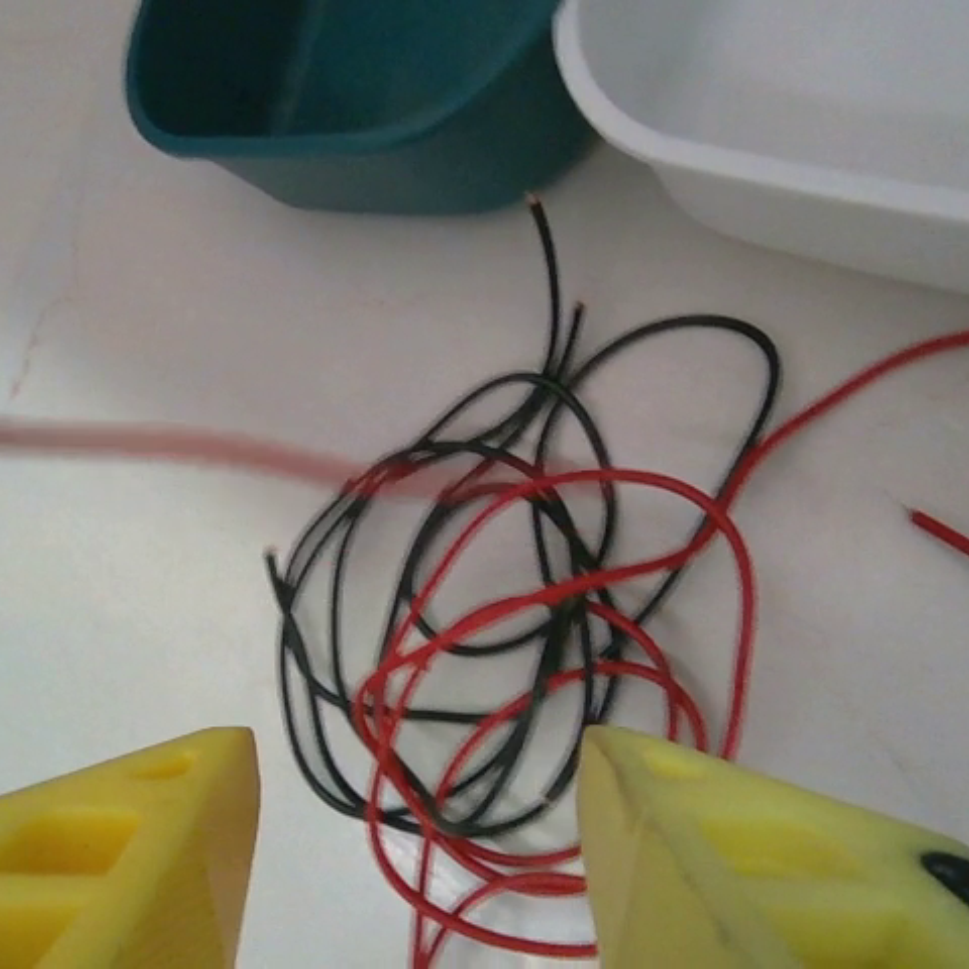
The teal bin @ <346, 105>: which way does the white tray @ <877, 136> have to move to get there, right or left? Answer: left
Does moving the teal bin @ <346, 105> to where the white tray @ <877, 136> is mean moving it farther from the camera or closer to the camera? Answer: closer
